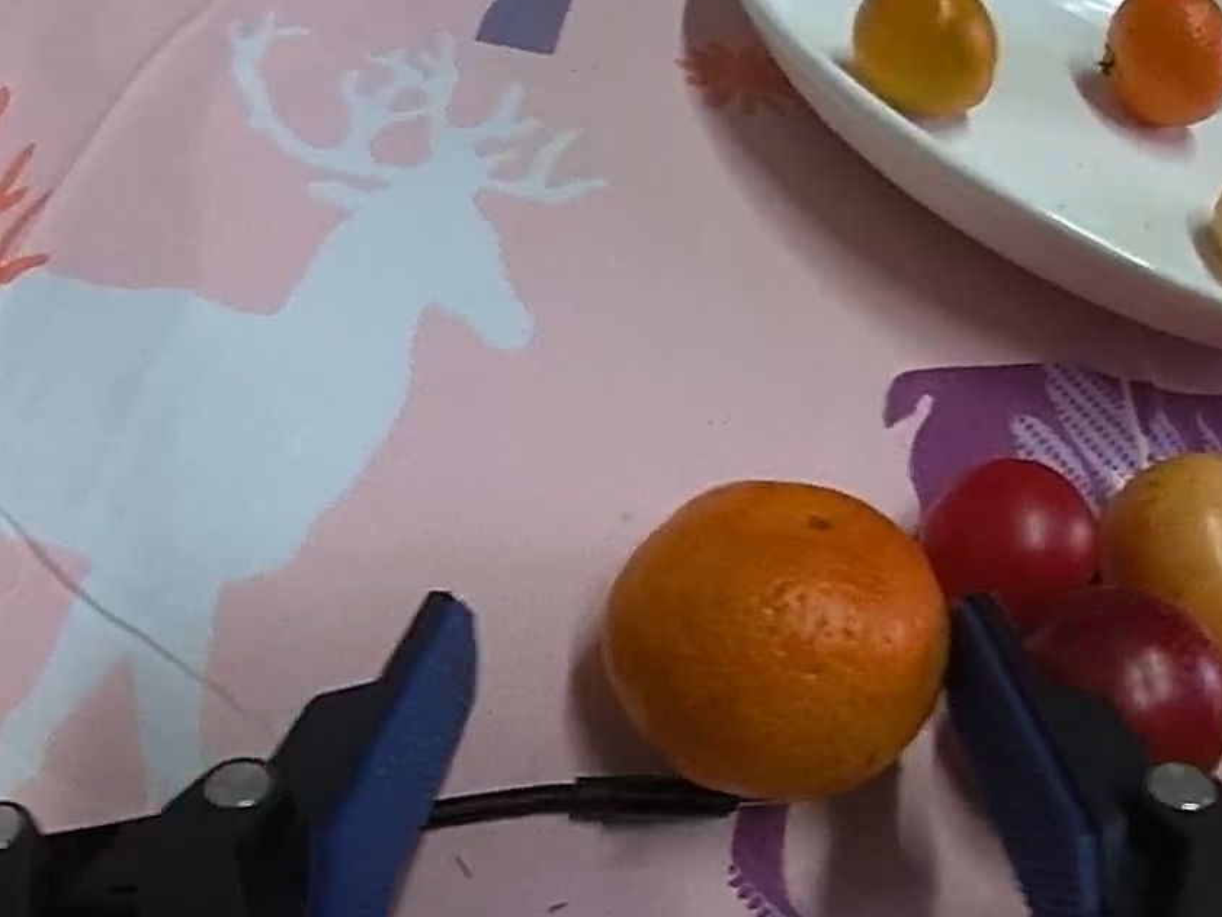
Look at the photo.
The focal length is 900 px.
Operator: If the photo were rotated a quarter turn clockwise, would the white plate at [1102, 207] end up nearer the bottom or top?
A: top B: bottom
Robot: B
Operator: If only the left half of the picture were kept, would the red fruit at [1126, 647] be cropped out?
A: yes B: no
Robot: A
